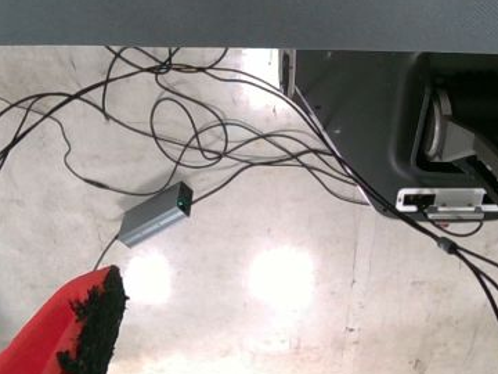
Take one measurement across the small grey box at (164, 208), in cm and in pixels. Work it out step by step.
True span: about 23.7 cm
Endpoints: (116, 236), (192, 193)
Span in pixels = sqrt((192 - 116)^2 + (236 - 193)^2) = 87 px
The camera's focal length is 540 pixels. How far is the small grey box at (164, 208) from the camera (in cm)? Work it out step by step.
Depth = focal length * true span / span in pixels = 540 * 23.7 / 87 = 147.1 cm
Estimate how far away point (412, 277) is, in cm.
170.4
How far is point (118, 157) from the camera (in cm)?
139.6
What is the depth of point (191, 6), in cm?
19.9
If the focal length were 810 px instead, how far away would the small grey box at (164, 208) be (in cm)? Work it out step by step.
Depth = focal length * true span / span in pixels = 810 * 23.7 / 87 = 220.7 cm
